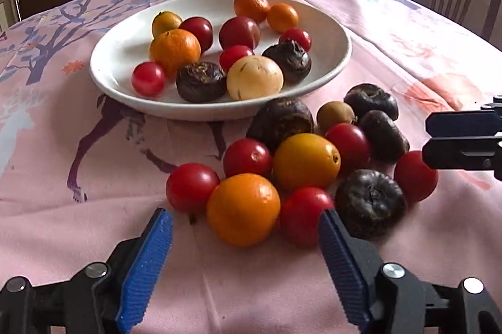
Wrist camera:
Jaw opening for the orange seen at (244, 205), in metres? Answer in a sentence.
The real-world width of the orange seen at (244, 205) is close to 0.037 metres.

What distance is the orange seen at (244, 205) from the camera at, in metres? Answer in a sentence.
Looking through the camera, the orange seen at (244, 205) is about 0.134 metres away.

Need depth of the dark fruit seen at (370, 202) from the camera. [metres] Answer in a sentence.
The camera is separated from the dark fruit seen at (370, 202) by 0.140 metres.

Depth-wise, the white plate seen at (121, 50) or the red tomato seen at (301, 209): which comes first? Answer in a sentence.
Of the white plate seen at (121, 50) and the red tomato seen at (301, 209), the one in front from the camera's view is the red tomato.

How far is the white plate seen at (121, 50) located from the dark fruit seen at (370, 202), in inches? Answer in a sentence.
The distance separating the white plate seen at (121, 50) and the dark fruit seen at (370, 202) is roughly 11.1 inches.

